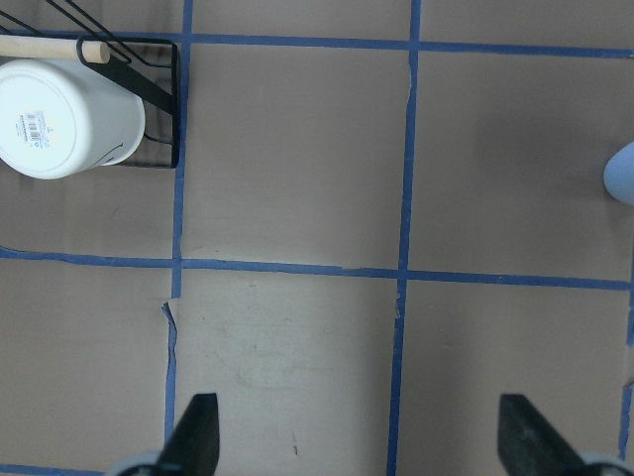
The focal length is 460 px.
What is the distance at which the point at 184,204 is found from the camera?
1.611ft

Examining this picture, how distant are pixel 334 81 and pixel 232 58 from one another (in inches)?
4.36

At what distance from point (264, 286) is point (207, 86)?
0.722ft

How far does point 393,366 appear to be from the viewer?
0.487 m

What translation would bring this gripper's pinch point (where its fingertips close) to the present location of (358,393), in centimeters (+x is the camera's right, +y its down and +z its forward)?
(2.8, 10.6, 32.9)

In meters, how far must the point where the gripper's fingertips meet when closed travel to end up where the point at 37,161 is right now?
0.310

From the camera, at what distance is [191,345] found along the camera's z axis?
49.4 cm

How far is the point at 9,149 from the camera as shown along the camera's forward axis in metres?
0.340

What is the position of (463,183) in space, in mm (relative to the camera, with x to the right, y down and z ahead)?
(150, -58, 480)

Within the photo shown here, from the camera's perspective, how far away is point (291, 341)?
49.0 cm

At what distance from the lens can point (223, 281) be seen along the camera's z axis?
491 mm

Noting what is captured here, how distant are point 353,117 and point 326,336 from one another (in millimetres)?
233

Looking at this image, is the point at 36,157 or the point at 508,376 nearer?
the point at 36,157

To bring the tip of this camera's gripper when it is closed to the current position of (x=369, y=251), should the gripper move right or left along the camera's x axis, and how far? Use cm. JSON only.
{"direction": "right", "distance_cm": 4.1}

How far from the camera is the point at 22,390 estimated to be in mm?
502

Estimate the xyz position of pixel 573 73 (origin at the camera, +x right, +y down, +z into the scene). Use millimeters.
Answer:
(262, -172, 473)

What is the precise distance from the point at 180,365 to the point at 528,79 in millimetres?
474

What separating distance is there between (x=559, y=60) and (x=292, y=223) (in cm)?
32.3

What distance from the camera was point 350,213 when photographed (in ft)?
1.591

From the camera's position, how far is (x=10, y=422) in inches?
19.80

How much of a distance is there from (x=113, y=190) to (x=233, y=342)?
20.7 cm

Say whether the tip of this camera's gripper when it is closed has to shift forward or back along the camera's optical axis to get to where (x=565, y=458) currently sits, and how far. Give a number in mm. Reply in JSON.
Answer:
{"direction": "back", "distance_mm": 50}

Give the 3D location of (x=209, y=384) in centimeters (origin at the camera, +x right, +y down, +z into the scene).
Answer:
(-11.9, 15.5, 49.4)

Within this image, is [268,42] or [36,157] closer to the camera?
[36,157]
